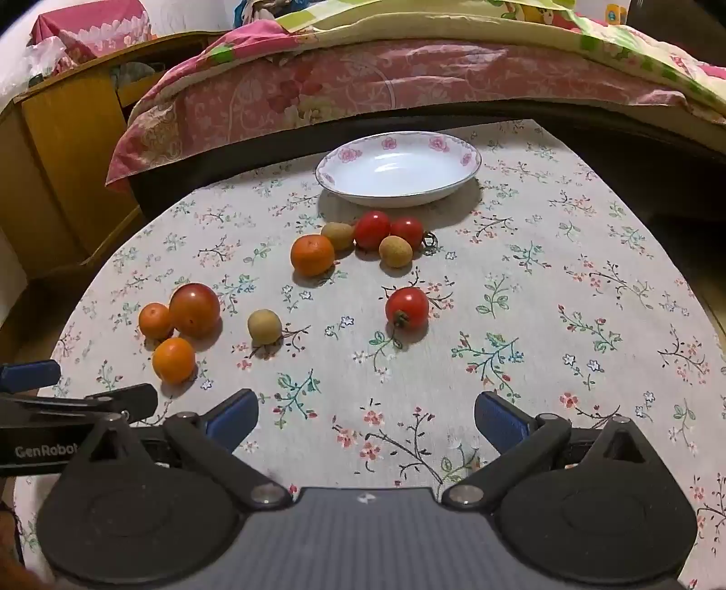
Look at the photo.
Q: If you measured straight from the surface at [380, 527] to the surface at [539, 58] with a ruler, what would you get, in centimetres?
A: 54.6 cm
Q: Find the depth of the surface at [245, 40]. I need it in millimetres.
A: 341 mm
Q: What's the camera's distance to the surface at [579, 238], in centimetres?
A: 26.5 cm
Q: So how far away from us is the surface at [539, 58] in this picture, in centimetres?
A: 32.9 cm
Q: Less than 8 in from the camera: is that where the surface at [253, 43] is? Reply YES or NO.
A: NO
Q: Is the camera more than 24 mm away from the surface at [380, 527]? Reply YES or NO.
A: YES
